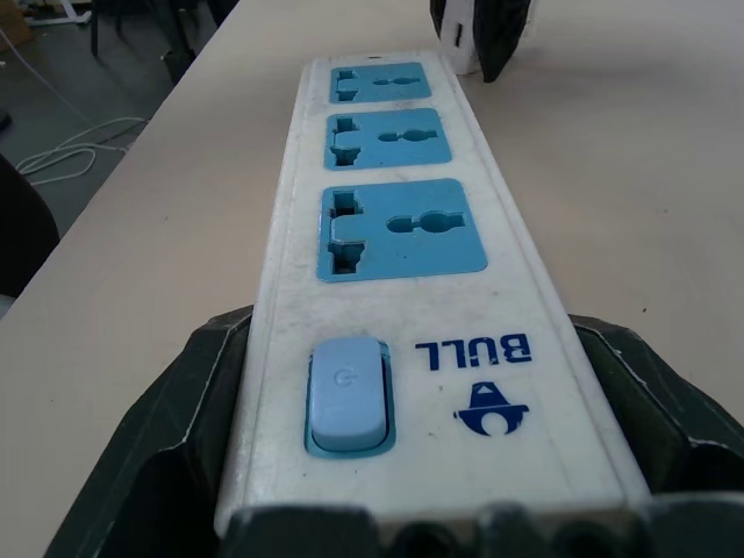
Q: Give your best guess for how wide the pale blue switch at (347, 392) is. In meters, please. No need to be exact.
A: 0.01 m
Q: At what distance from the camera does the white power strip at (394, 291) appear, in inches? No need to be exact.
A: 3 in
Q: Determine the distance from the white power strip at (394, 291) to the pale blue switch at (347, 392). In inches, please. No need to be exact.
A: 1 in
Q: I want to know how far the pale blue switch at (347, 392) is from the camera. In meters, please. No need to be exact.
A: 0.06 m
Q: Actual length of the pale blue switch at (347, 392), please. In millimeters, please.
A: 16 mm
